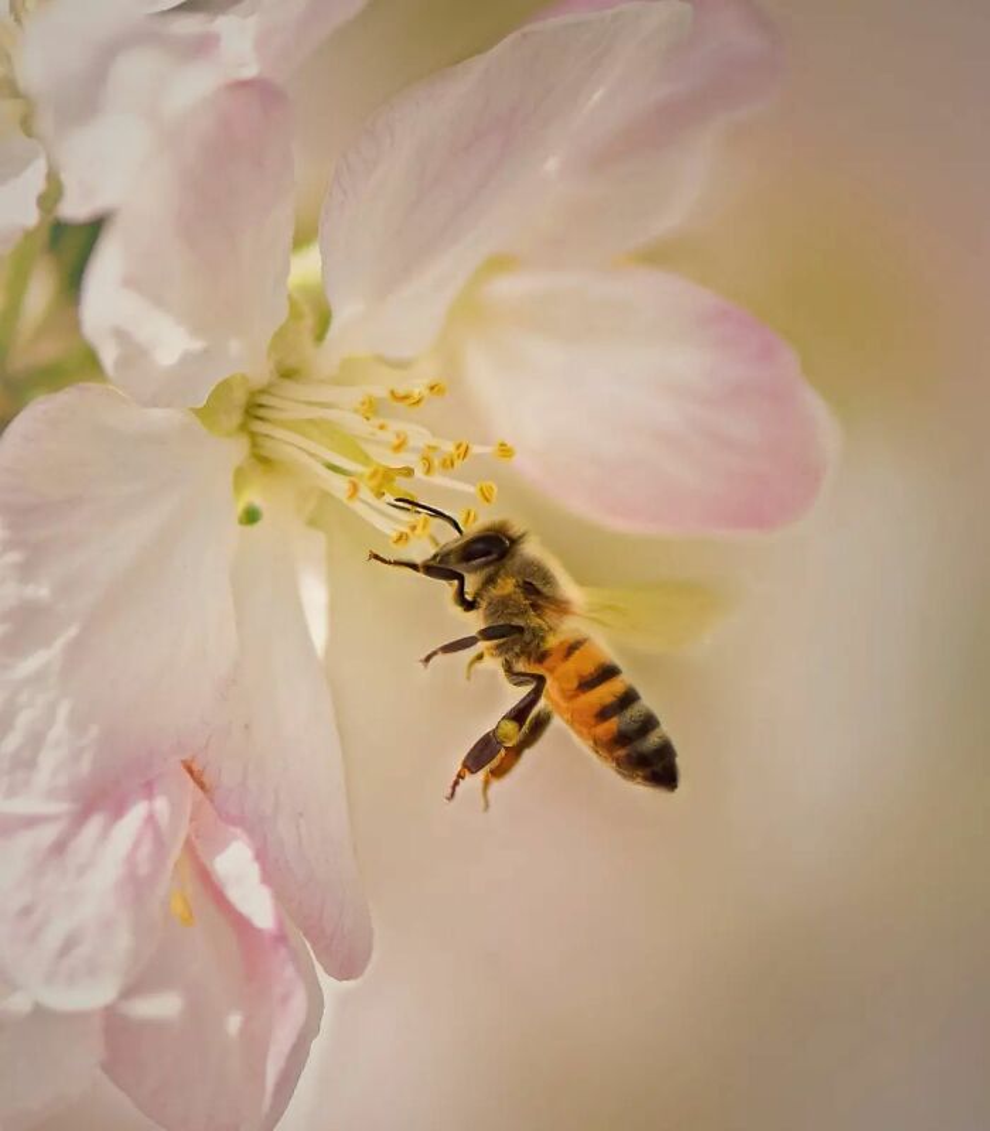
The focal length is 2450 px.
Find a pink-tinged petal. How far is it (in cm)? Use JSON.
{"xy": [286, 754], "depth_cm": 9.3}
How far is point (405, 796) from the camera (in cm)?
10.6
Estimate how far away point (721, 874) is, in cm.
11.1
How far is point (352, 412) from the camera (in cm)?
10.3
